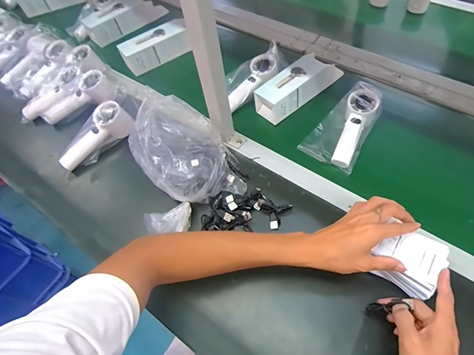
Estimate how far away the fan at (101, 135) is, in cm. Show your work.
Opposite edges: (65, 168), (124, 110)
Physical size ≈ 16.8 cm
Size in pixels = √((124 − 65)² + (168 − 110)²) = 83 px
Focal length ≈ 300 px
Distance from the camera = focal length × physical size ÷ size in pixels = 300 × 16.8 ÷ 83 = 60.7 cm
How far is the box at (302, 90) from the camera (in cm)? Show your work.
Opposite edges: (262, 117), (334, 64)
Physical size ≈ 19.4 cm
Size in pixels = √((334 − 262)² + (117 − 64)²) = 89 px
Distance from the camera = focal length × physical size ÷ size in pixels = 300 × 19.4 ÷ 89 = 65.4 cm
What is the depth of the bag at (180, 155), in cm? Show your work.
Opposite edges: (145, 99), (214, 196)
Physical size ≈ 20.8 cm
Size in pixels = √((214 − 145)² + (196 − 99)²) = 119 px
Distance from the camera = focal length × physical size ÷ size in pixels = 300 × 20.8 ÷ 119 = 52.4 cm
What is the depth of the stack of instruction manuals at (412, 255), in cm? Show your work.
Opposite edges: (371, 250), (436, 284)
Physical size ≈ 10.6 cm
Size in pixels = √((436 − 371)² + (284 − 250)²) = 73 px
Distance from the camera = focal length × physical size ÷ size in pixels = 300 × 10.6 ÷ 73 = 43.6 cm
